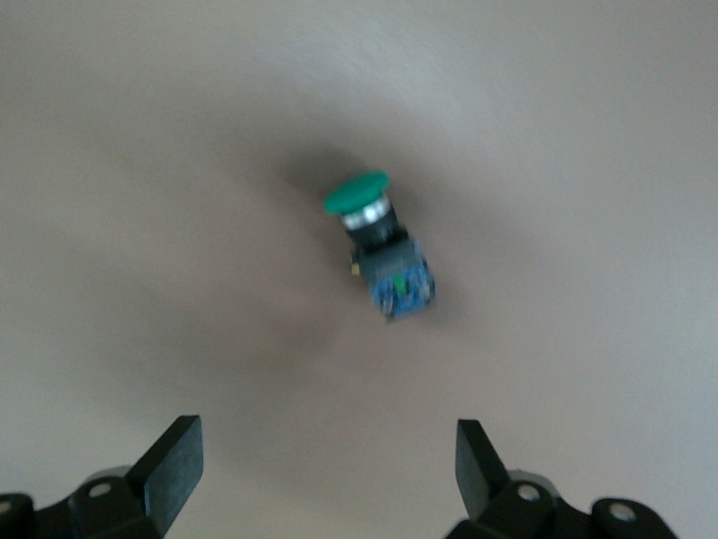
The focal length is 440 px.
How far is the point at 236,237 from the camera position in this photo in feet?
0.859

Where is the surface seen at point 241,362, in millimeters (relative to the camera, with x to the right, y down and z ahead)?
(-81, 61, 291)

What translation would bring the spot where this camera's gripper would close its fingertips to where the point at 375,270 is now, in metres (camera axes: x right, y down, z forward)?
(0.018, -0.060, 0.072)

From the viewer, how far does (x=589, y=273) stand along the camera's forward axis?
0.856 feet

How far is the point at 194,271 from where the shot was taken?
270 millimetres

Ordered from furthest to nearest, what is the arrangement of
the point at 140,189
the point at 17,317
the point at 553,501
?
the point at 17,317 > the point at 140,189 > the point at 553,501

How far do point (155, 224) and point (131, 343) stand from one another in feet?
0.286

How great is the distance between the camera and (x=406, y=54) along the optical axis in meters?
0.224

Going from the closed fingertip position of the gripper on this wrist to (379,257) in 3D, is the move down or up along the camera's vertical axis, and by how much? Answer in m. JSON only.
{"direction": "up", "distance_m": 0.067}

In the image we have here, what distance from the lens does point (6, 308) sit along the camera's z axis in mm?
284

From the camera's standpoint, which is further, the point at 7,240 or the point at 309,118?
the point at 7,240

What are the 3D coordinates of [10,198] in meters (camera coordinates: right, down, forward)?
(-0.211, -0.044, 0.258)

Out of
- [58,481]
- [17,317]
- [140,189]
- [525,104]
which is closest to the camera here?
[525,104]

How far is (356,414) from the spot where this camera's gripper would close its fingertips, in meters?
0.145

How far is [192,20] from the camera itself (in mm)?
222

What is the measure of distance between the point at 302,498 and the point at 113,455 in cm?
14.5

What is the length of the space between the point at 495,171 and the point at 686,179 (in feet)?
0.349

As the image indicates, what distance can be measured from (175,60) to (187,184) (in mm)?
66

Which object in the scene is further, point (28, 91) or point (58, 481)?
point (58, 481)

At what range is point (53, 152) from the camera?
248 mm

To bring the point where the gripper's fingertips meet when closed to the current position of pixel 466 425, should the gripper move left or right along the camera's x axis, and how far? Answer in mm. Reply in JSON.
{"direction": "right", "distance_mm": 44}

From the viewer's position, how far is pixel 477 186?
0.246m

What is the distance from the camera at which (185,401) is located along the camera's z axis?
304 millimetres

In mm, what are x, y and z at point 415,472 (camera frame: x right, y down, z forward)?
(40, 148, 318)

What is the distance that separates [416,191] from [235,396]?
0.611 feet

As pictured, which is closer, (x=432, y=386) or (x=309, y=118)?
(x=309, y=118)

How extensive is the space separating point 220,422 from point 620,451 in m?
0.286
